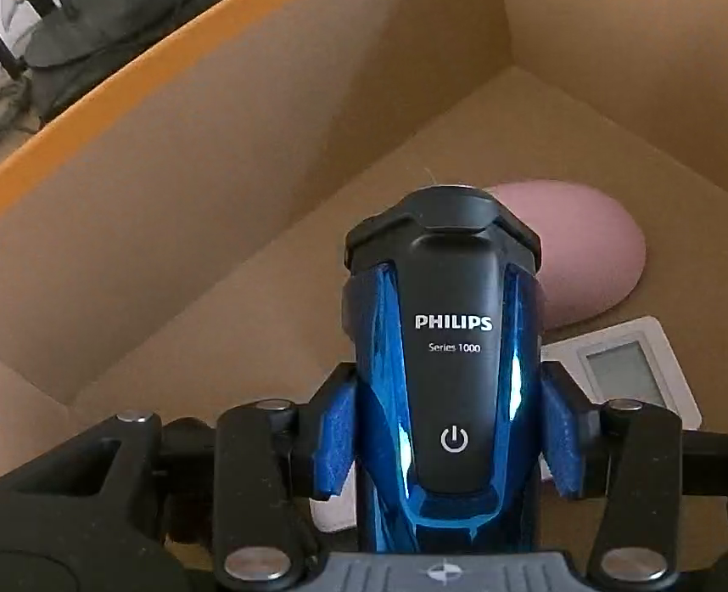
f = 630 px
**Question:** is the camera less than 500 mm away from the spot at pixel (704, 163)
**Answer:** yes

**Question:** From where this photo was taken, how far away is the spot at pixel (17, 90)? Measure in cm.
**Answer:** 45.8 cm

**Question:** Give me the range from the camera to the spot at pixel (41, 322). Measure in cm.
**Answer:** 24.1 cm

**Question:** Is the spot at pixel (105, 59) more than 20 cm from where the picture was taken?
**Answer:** yes

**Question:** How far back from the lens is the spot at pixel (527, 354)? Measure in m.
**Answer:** 0.133 m

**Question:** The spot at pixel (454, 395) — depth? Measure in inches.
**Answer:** 4.9 in

